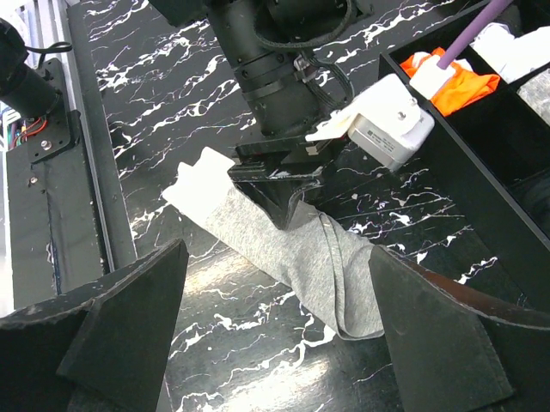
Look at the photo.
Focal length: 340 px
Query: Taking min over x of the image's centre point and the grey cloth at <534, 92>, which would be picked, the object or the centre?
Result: the centre
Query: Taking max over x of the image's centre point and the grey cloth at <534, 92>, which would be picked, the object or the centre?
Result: the object
